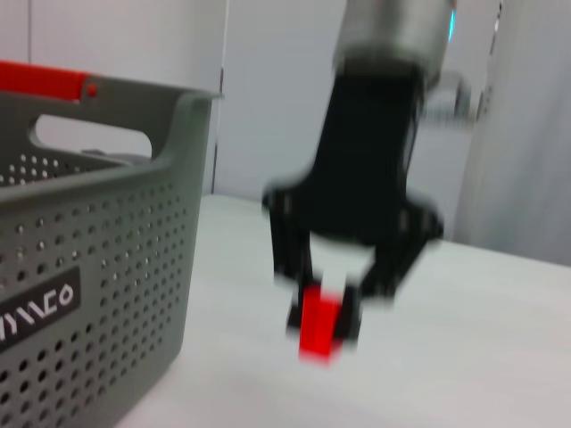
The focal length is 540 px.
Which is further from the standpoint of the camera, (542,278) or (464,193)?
(464,193)

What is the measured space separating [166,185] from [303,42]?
22.58 inches

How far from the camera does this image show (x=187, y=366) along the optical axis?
0.387 metres

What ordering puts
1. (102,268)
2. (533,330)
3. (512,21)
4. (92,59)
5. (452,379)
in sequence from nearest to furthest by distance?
(102,268) < (452,379) < (533,330) < (92,59) < (512,21)

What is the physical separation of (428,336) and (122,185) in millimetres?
318

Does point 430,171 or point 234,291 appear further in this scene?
point 430,171

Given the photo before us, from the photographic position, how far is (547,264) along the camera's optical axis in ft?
2.387

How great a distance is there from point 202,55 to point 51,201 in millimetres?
639

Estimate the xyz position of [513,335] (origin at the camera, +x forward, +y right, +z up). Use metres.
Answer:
(0.501, 0.213, -0.108)

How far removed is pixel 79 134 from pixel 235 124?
11.79 inches

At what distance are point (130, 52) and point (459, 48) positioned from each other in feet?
1.448

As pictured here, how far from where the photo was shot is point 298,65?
83.0 centimetres

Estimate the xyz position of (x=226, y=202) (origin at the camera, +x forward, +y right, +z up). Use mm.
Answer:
(851, -84, 23)

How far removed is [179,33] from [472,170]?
457 millimetres

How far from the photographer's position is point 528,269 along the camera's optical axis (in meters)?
0.695

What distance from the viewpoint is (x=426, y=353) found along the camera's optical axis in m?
0.448

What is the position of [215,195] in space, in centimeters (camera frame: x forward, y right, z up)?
(89.0, -10.5, 3.6)

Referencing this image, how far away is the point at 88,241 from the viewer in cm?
25.3

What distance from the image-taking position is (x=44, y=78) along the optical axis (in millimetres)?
425

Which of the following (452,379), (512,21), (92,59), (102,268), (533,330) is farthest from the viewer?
(512,21)

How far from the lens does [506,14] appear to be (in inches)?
29.04

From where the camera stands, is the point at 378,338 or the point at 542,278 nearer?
the point at 378,338

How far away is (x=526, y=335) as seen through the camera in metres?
0.504
